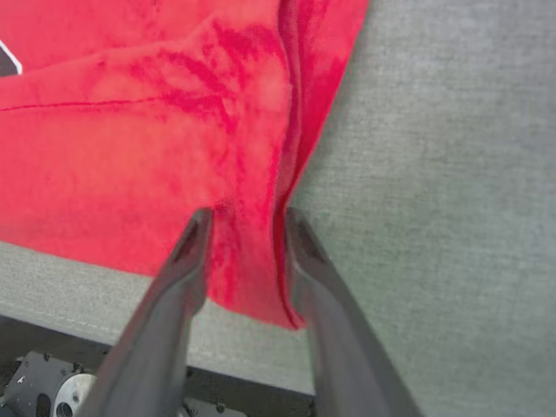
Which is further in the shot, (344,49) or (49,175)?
(49,175)

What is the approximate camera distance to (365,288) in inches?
4.60

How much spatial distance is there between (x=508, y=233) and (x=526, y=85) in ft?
0.152

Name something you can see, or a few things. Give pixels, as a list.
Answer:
- hem (246, 273)

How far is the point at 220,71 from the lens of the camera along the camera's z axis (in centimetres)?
11.6

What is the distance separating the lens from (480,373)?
0.115 meters

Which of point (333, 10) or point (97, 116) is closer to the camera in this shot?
point (333, 10)

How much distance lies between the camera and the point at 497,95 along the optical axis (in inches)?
4.16

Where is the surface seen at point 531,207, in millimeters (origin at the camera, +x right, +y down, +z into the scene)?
(79, 0, 108)

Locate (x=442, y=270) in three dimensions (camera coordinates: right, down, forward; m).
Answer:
(0.054, 0.020, 0.113)

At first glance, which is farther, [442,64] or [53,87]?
[53,87]

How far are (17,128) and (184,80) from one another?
88 mm

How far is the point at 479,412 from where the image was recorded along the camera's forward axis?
11.6 centimetres

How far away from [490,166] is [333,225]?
0.171ft

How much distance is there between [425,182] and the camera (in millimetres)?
111

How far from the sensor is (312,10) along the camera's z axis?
0.111m

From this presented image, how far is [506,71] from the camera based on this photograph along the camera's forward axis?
10.5 centimetres
